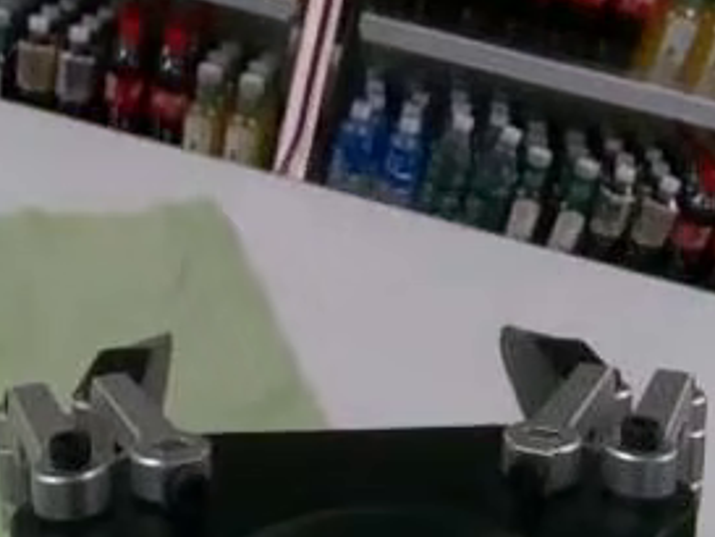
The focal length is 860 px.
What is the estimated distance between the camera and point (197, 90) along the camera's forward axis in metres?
1.402

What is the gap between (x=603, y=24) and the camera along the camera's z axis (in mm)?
1316

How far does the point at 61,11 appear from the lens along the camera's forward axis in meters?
1.460

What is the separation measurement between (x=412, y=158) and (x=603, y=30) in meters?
0.362

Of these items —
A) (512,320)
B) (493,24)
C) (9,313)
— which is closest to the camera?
(9,313)

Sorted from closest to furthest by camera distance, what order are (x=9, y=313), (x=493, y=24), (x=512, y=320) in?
1. (x=9, y=313)
2. (x=512, y=320)
3. (x=493, y=24)

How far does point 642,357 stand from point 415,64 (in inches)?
45.79

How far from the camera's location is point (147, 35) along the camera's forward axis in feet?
4.591

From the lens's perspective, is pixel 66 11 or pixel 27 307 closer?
pixel 27 307

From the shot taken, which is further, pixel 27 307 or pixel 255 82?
pixel 255 82

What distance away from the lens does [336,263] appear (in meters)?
0.490

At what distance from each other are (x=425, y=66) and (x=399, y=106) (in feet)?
0.385

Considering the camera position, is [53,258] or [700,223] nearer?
[53,258]

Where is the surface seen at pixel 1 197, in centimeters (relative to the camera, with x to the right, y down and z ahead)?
(-19.3, -3.9, 46.2)

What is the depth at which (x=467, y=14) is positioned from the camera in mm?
1329

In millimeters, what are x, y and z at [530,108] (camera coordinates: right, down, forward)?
(320, -297, 1575)

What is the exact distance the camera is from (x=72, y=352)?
1.254ft

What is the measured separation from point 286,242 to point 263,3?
90.7cm

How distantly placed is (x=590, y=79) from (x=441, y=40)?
0.239m

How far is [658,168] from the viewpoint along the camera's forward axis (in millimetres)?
1447

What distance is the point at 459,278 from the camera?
1.666ft

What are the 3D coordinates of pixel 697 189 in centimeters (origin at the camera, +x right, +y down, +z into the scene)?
(55.5, -12.9, 139.0)

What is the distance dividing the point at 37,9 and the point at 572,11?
91.9 cm
